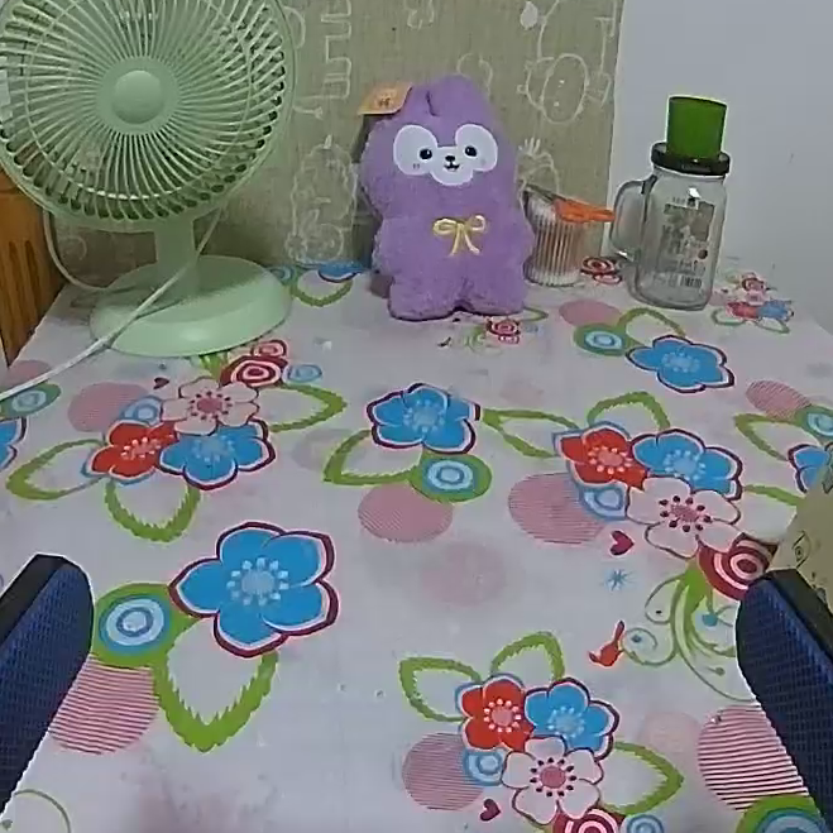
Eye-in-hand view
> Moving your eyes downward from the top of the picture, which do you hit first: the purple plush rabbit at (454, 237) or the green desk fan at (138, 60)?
the green desk fan
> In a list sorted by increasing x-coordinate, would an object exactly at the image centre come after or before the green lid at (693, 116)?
before
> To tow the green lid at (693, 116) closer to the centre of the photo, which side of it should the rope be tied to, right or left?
left
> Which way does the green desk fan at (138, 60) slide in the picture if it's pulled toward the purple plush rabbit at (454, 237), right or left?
right
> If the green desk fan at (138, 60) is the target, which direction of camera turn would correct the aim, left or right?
left
